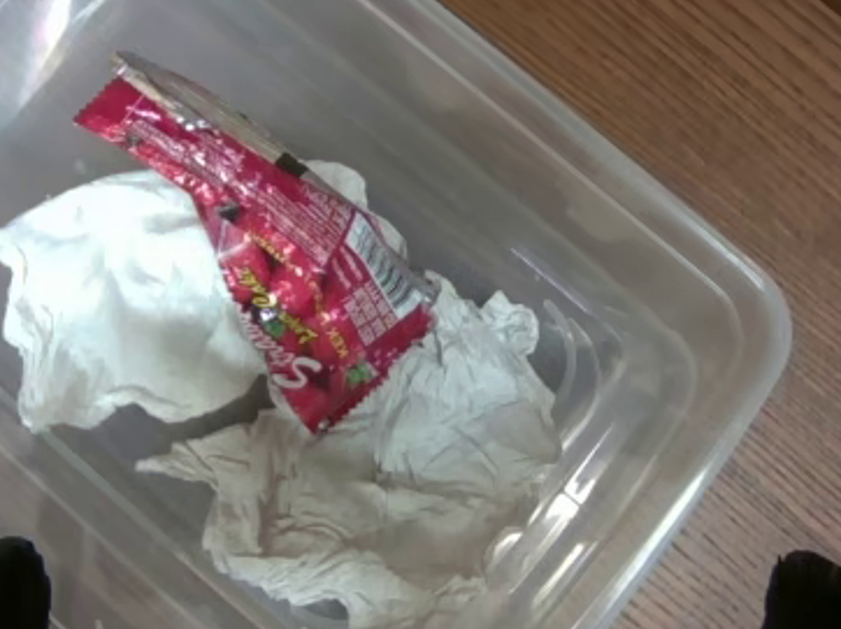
remaining TCP advance to the red wrapper (millimeters): 153
the red wrapper left-right relation to gripper: left
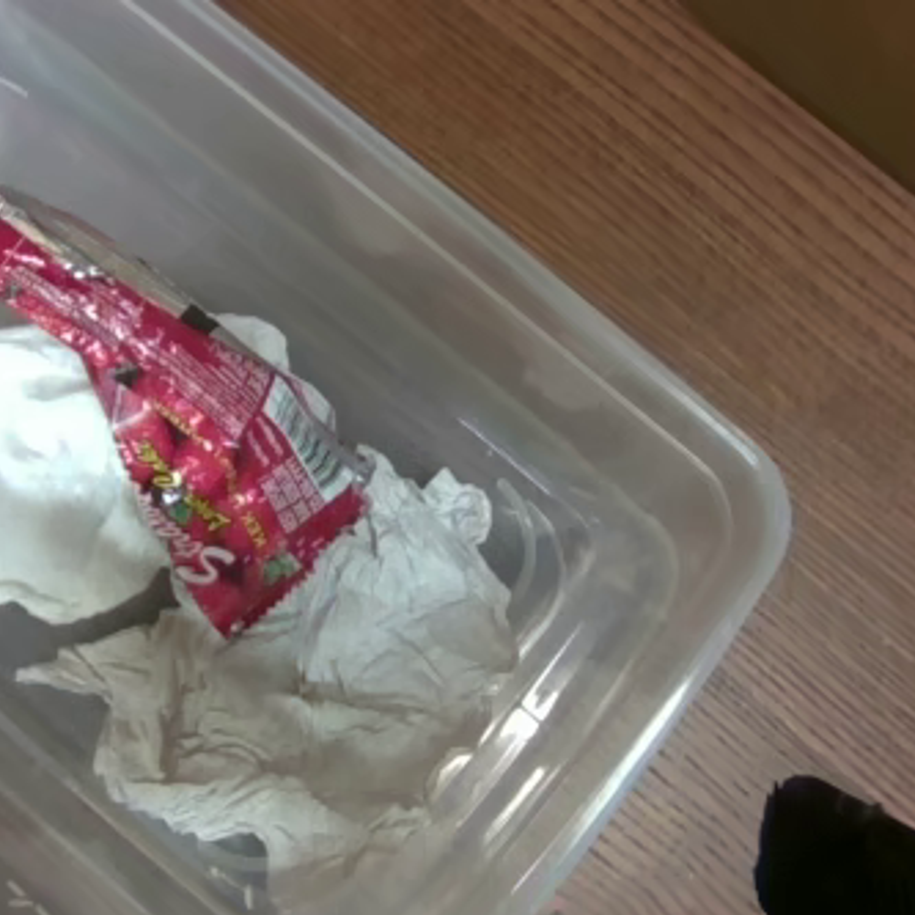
remaining TCP advance to the red wrapper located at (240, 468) (millimeters): 156
the red wrapper left-right relation to gripper: left
